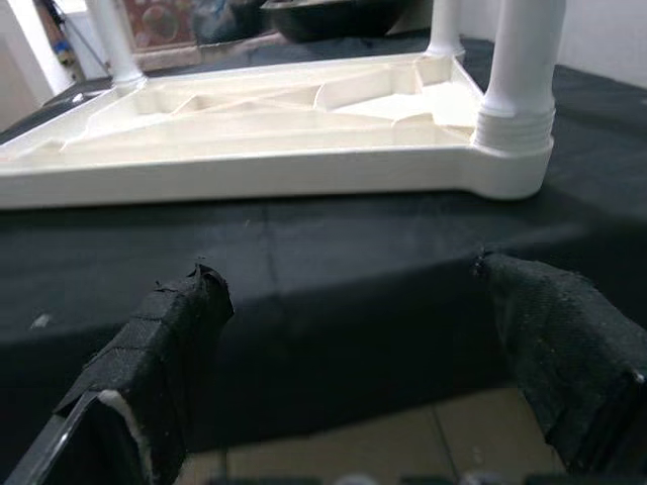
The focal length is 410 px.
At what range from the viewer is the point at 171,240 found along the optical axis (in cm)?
28.3

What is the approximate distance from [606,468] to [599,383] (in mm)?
13

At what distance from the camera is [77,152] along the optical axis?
37.2 cm

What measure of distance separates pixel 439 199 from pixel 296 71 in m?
0.33

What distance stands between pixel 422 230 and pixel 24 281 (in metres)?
0.26

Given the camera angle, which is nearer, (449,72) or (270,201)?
(270,201)

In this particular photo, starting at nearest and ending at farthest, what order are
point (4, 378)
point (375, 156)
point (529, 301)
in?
point (529, 301) < point (4, 378) < point (375, 156)

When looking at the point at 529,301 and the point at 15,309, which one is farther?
the point at 15,309

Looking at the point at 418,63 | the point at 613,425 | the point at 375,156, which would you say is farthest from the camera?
the point at 418,63

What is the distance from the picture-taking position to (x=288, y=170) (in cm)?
29.1

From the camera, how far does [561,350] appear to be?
0.07 m

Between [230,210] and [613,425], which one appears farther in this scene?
[230,210]

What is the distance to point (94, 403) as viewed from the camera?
5.8cm

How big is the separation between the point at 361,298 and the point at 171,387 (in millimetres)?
161

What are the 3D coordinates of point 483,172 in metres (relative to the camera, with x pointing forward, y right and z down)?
(0.269, 0.103, -0.045)

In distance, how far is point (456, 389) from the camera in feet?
0.80

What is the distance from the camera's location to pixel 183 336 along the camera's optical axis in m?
0.08

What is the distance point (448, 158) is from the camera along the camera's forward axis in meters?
0.27

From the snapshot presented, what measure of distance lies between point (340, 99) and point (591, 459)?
0.47 m

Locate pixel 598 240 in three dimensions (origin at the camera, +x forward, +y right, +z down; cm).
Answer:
(24.5, 16.4, 0.0)

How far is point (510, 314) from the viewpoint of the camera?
0.09m

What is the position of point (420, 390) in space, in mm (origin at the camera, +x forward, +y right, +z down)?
(240, 55, 88)

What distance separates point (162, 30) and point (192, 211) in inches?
40.82
